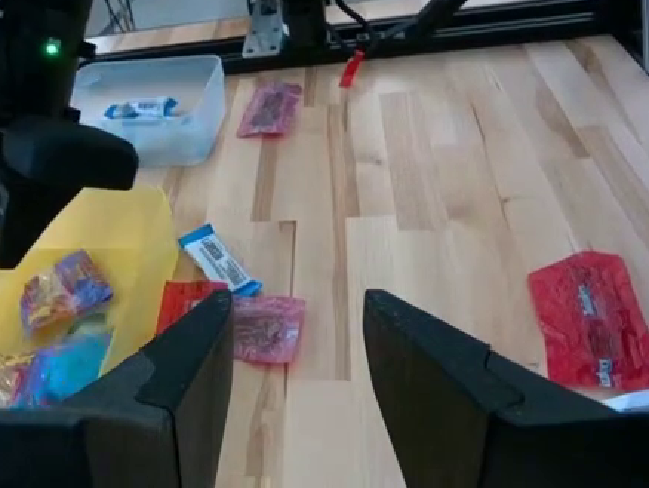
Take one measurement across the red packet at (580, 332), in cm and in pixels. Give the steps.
Actual size ≈ 6.7 cm
Edges: (545, 344), (641, 312)
Apparent size = √((641 − 545)² + (344 − 312)²) = 101 px
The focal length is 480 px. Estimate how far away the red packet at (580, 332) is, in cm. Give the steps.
Depth = focal length × actual size ÷ apparent size = 480 × 6.7 ÷ 101 = 31.8 cm
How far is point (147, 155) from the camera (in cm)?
52.4
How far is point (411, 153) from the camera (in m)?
0.473
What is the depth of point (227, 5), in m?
3.032
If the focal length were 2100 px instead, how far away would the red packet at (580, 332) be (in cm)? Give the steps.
Depth = focal length × actual size ÷ apparent size = 2100 × 6.7 ÷ 101 = 139.3 cm
